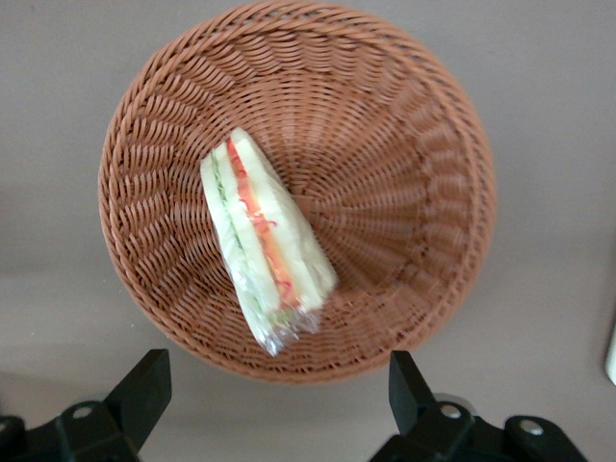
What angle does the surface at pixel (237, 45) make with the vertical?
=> 24 deg
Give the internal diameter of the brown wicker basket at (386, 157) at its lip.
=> 0.273 m
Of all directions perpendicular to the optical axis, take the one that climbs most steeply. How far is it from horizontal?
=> 19 deg
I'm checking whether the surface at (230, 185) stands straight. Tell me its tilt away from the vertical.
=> 45 deg
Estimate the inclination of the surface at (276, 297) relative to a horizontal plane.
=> 37 deg
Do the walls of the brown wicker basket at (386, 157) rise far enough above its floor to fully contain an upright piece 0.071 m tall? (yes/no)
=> No
